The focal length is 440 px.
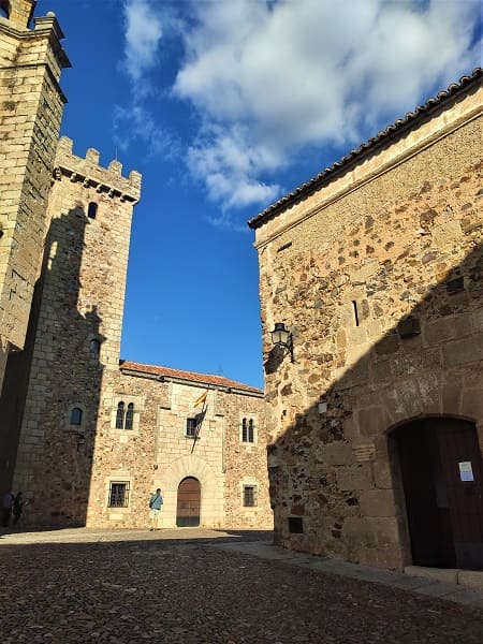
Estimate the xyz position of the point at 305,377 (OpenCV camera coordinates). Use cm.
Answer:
(112, 97, 765)

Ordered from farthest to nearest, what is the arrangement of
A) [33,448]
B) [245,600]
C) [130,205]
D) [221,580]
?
[130,205] > [33,448] > [221,580] > [245,600]

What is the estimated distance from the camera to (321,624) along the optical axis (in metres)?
3.63

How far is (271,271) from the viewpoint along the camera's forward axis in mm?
8953

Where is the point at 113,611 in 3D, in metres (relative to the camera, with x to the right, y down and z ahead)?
(-1.11, 2.50, 3.76)

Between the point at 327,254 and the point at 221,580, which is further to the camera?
the point at 327,254

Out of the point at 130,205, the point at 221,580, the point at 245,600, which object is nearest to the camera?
the point at 245,600

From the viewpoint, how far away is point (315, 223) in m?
8.23

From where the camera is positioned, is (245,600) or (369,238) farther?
(369,238)

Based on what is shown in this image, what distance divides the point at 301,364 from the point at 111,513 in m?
12.4

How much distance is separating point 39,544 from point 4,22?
11.1 metres

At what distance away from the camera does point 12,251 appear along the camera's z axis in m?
8.18

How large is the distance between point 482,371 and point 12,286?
785cm

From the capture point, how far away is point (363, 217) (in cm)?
738

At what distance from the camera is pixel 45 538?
10.1 meters

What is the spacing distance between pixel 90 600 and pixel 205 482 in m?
15.5

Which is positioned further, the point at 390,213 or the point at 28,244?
the point at 28,244

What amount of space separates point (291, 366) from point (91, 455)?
11867mm

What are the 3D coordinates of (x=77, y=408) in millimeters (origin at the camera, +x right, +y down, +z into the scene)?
(-6364, 3360, 16953)

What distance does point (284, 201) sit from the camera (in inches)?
347

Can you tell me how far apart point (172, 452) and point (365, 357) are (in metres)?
13.6

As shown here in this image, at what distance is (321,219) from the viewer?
8.12 metres

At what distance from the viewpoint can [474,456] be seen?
218 inches
